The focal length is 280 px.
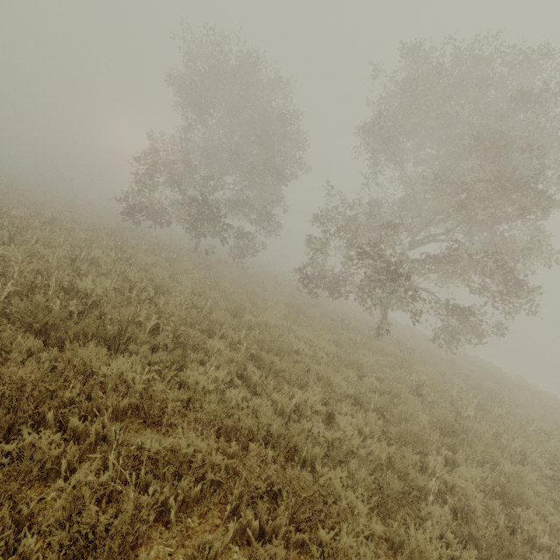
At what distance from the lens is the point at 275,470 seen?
3.60m

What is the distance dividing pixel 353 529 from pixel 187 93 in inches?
819

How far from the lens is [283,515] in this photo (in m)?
2.82

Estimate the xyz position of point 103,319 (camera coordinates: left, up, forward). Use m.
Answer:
(3.13, -0.71, 4.96)

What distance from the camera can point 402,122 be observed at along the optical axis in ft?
41.9

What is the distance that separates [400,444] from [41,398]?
5226mm

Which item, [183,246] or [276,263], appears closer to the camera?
[183,246]

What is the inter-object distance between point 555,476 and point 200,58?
948 inches

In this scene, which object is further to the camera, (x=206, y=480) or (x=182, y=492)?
(x=206, y=480)

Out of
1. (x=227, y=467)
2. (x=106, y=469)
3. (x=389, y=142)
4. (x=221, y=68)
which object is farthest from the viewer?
(x=221, y=68)

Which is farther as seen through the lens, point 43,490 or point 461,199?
point 461,199

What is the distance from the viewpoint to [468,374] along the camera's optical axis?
12914mm

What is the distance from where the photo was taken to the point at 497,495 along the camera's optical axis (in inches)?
180

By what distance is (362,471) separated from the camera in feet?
12.0

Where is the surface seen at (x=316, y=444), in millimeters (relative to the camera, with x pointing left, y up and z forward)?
(-608, -2749, 4691)

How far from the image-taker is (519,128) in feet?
41.5

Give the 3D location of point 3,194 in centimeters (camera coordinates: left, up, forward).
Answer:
(1381, 427, 1401)

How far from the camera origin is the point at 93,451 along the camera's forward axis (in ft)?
10.2

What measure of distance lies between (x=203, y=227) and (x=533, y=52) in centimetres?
1613

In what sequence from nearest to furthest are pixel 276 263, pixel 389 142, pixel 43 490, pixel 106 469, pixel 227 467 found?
pixel 43 490 → pixel 106 469 → pixel 227 467 → pixel 389 142 → pixel 276 263

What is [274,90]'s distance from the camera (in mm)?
20031

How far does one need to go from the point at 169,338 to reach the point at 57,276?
2739 mm

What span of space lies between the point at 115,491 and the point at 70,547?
0.84 meters
